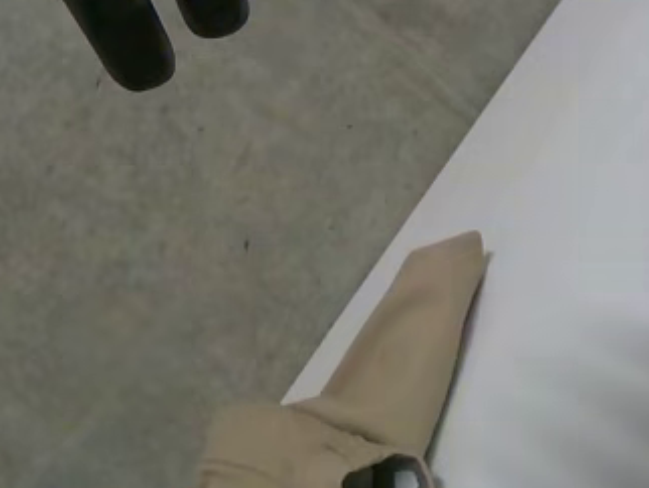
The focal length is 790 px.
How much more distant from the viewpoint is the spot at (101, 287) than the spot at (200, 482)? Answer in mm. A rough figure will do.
212 mm
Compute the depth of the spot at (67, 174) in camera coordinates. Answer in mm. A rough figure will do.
638 mm
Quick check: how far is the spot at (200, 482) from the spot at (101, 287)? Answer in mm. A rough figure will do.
255 mm
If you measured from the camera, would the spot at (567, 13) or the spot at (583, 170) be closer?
the spot at (583, 170)
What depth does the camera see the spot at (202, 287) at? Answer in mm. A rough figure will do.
667 mm
